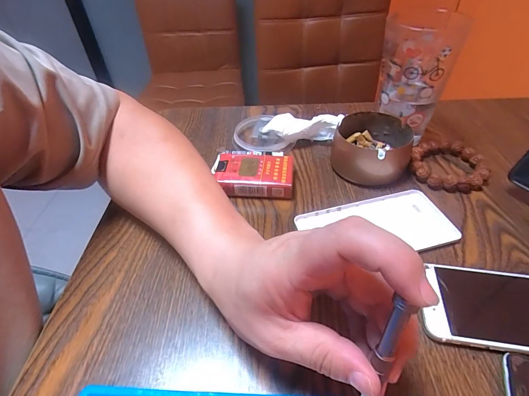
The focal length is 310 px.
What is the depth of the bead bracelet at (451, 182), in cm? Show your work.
Opposite edges: (409, 166), (490, 171)
True span ~ 9.3 cm
Span in pixels = sqrt((490 - 409)**2 + (171 - 166)**2) = 81 px
Distance from the camera = focal length * true span / span in pixels = 310 * 9.3 / 81 = 35.6 cm
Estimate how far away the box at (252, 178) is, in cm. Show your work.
Opposite edges: (211, 172), (293, 176)
True span ~ 9.3 cm
Span in pixels = sqrt((293 - 211)**2 + (176 - 172)**2) = 82 px
Distance from the camera = focal length * true span / span in pixels = 310 * 9.3 / 82 = 35.2 cm
